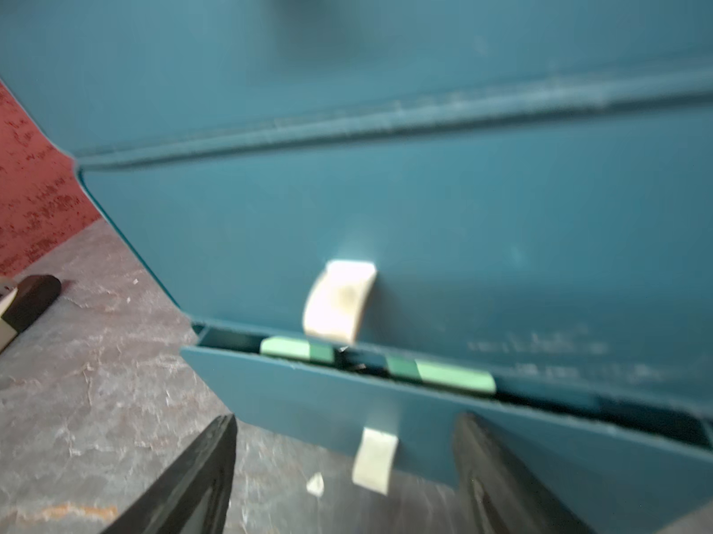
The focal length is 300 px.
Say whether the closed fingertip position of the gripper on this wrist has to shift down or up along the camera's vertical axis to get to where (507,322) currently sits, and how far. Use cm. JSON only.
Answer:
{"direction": "up", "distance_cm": 3.6}

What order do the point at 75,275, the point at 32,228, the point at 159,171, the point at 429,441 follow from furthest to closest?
the point at 32,228, the point at 75,275, the point at 429,441, the point at 159,171

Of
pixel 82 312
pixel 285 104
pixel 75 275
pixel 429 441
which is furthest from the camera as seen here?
pixel 75 275

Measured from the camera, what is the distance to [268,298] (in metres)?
0.107

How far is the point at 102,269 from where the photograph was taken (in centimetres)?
34.9

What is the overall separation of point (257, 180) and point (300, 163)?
1.4 centimetres

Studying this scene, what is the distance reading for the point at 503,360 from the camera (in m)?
0.090

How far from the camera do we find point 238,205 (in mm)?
81

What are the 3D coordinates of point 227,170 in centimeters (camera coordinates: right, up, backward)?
(-3.3, 2.3, -7.5)

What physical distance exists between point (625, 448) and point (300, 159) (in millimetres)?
107

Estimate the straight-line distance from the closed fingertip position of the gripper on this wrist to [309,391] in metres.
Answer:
0.029

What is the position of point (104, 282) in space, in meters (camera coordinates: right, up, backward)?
(-0.290, -0.016, -0.328)

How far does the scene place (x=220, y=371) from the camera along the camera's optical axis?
135 mm

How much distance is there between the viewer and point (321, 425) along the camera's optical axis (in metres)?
0.140

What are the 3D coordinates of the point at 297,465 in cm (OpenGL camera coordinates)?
(-3.1, -9.7, -15.7)

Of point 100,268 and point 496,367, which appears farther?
point 100,268

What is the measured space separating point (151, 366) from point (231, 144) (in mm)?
226

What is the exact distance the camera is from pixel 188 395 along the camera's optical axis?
0.201 metres

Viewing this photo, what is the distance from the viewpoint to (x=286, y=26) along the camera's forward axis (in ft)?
0.165

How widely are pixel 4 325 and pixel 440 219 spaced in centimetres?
42.0

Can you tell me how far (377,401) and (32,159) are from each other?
2.117 ft

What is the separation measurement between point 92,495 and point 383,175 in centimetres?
23.2

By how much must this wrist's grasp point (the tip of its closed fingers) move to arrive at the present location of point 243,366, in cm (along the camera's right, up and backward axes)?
(-4.3, 1.0, -2.9)

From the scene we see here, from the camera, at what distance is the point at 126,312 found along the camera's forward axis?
10.97 inches

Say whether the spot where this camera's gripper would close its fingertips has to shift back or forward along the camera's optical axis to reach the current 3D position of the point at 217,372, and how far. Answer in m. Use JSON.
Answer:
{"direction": "forward", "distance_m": 0.041}

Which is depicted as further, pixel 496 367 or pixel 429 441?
pixel 429 441

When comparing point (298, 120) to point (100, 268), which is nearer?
point (298, 120)
